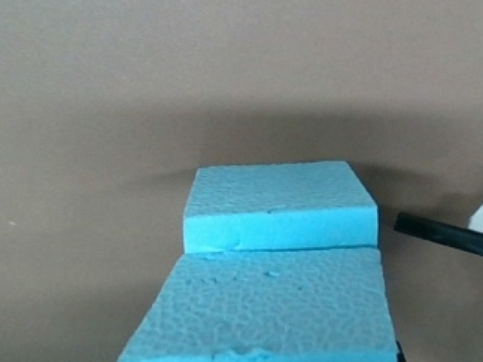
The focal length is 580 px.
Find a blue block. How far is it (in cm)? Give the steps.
Location: (312, 204)
Endpoints: (185, 210), (374, 203)
Apparent size = √((374 - 185)² + (210 - 203)²) = 189 px
Actual size ≈ 5.6 cm
Depth = focal length × actual size / apparent size = 580 × 5.6 / 189 = 17.2 cm
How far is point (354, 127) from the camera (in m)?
0.231
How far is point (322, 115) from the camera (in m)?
0.228
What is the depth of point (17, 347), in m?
0.232
